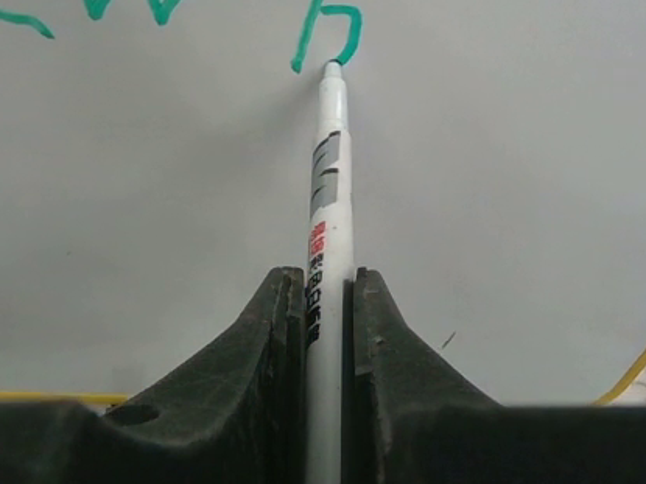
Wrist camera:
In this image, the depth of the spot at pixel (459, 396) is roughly 7.8 cm.
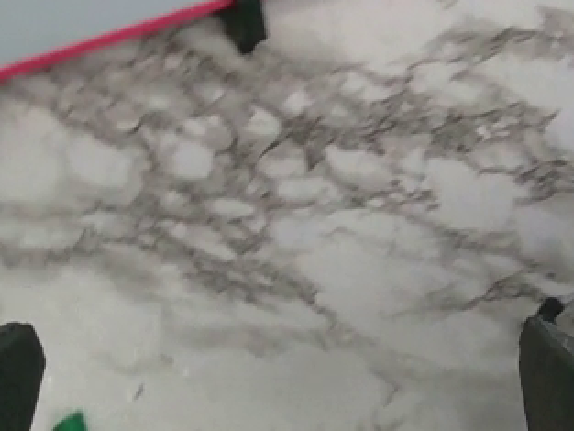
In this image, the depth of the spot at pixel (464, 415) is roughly 40.2 cm.
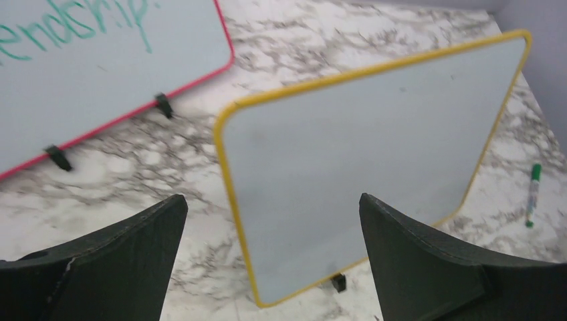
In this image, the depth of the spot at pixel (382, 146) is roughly 29.1 cm.
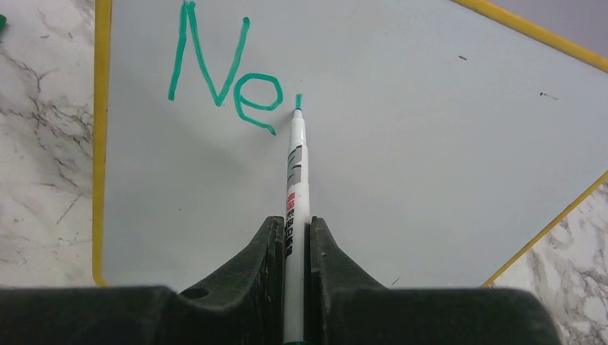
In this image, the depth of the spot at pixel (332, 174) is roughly 23.1 cm.
